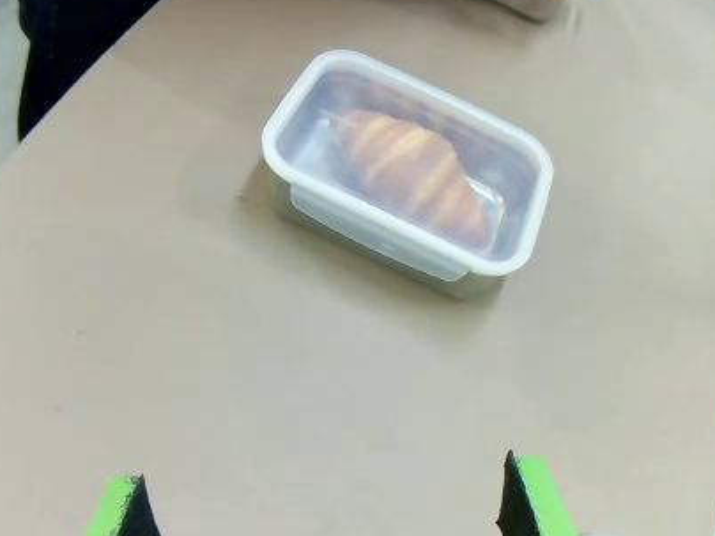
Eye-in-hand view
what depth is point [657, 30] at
0.71 meters.

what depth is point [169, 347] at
0.38 meters.

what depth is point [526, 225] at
0.44 meters.

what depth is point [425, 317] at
0.43 meters.

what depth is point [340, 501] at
0.36 meters.

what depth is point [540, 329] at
0.45 meters.

